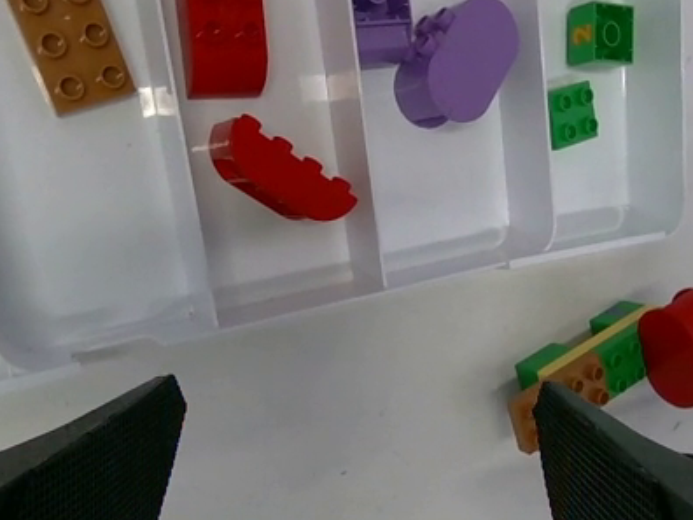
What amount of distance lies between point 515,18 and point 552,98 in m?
0.045

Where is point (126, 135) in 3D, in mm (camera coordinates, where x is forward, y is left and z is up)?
(289, 90, 50)

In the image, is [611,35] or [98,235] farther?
[611,35]

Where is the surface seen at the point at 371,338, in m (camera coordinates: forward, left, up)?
(0.353, -0.013, -0.041)

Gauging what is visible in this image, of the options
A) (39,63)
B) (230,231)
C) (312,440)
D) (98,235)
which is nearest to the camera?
(39,63)

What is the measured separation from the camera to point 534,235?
0.364 metres

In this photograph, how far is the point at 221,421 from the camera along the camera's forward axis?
12.63 inches

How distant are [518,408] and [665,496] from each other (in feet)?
0.995

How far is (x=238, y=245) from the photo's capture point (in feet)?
1.026

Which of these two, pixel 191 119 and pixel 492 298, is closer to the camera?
pixel 191 119

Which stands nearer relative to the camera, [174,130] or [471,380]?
[174,130]

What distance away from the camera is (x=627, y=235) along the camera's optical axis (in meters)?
0.394

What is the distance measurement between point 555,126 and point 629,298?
0.462ft

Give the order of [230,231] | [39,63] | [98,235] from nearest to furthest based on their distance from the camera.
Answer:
1. [39,63]
2. [98,235]
3. [230,231]

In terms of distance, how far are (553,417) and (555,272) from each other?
0.942 feet

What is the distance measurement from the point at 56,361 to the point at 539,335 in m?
0.267

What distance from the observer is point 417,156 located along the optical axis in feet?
1.157

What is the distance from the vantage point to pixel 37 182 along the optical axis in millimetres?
275

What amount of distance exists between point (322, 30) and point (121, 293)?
147 mm

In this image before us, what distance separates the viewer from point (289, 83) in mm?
319

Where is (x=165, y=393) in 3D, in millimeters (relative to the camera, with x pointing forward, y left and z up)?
(143, 38, -28)

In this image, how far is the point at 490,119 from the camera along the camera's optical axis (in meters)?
0.370

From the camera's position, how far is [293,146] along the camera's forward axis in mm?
292
